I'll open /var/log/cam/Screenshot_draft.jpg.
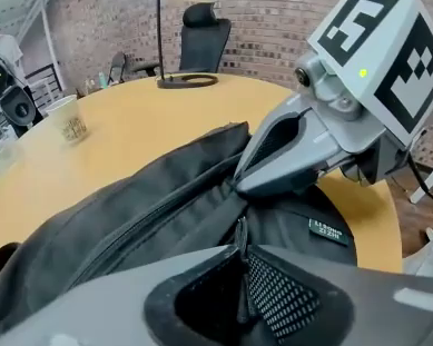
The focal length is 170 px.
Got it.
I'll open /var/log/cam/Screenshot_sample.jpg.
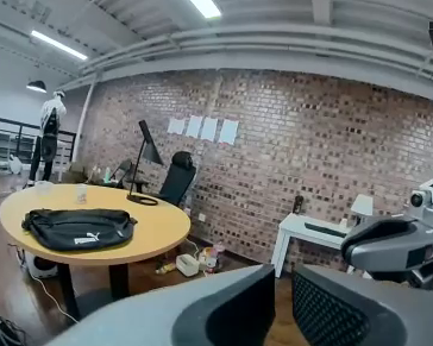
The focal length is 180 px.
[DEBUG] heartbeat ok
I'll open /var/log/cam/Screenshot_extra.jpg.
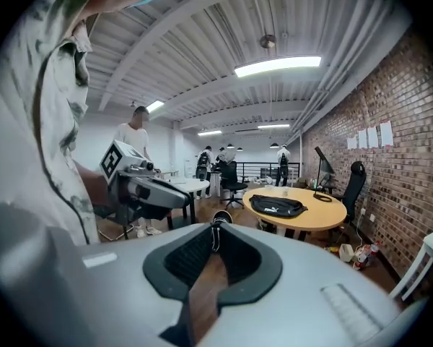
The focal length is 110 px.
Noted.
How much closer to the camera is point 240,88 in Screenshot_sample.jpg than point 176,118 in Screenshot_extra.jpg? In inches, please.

85 in.

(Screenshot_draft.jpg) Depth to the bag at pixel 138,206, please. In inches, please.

5 in.

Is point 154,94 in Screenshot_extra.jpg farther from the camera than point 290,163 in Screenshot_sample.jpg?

Yes.

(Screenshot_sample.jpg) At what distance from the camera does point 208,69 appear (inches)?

97 in.

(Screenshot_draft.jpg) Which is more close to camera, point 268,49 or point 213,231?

Point 213,231.

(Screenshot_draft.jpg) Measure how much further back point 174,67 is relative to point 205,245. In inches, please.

62 in.

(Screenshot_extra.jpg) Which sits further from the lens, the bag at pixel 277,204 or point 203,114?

Point 203,114.

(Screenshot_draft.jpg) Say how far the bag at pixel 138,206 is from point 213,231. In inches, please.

2 in.

